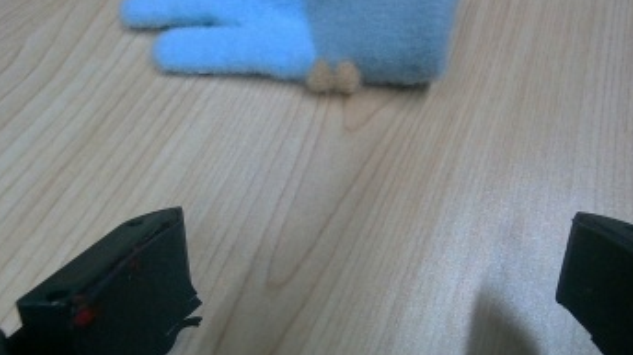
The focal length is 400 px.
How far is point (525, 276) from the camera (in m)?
0.112
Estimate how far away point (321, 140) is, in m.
0.133
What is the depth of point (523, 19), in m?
0.164
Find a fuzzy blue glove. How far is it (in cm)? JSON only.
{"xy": [332, 41], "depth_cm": 13.5}
